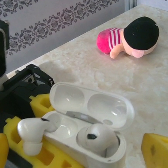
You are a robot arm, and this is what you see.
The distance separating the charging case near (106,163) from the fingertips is 2.3 centimeters.
